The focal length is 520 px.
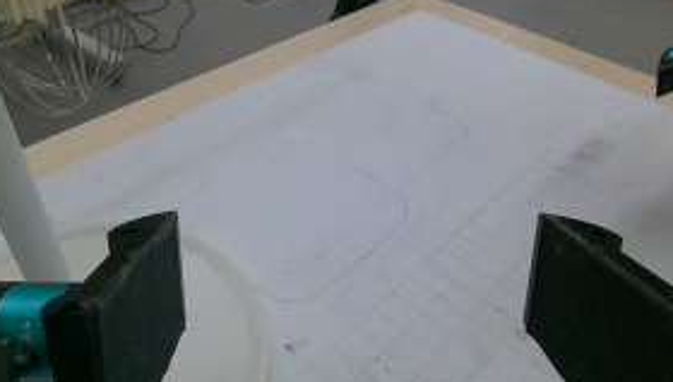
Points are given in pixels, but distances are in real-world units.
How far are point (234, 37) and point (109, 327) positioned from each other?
209.4 cm

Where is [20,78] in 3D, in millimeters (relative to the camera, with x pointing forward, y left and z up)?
(1634, 1018, 364)

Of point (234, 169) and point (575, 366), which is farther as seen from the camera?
point (234, 169)

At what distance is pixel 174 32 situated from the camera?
201.2 centimetres

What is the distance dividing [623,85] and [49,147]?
617 millimetres

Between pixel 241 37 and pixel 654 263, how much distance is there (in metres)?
1.872

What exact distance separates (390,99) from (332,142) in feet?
0.322

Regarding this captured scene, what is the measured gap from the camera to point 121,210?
0.378 meters

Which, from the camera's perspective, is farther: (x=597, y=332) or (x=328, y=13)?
(x=328, y=13)

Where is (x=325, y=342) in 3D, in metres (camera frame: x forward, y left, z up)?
(0.311, 0.007, -0.092)

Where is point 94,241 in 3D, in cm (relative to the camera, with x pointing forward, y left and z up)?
(33.6, 16.1, -3.4)

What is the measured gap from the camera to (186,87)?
1.793 feet

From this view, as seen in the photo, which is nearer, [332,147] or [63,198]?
[63,198]

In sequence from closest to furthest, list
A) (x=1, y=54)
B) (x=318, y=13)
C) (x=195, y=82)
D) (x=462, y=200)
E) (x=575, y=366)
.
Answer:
(x=575, y=366)
(x=462, y=200)
(x=195, y=82)
(x=1, y=54)
(x=318, y=13)

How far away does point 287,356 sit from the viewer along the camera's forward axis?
301 mm

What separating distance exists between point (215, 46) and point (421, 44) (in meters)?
1.477

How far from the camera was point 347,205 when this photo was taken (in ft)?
1.329

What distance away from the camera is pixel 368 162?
17.72 inches

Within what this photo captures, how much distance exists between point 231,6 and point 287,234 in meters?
2.084

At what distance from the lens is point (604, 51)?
2.202 m

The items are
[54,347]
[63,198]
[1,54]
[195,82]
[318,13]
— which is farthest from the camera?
[318,13]

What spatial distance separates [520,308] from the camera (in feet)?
1.135

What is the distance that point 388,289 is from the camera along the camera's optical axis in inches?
13.63
